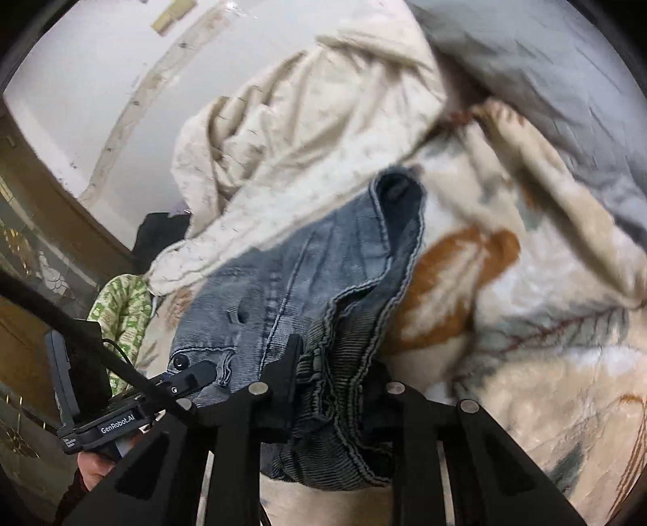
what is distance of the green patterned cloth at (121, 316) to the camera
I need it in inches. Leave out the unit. 19.0
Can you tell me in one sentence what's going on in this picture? A black gripper is reaching around a bundled piece of blue denim lying on rumpled, patterned bedding.
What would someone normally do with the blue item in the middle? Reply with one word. Wear
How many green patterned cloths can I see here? Just one
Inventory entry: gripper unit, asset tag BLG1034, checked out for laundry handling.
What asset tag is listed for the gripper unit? BLG1034
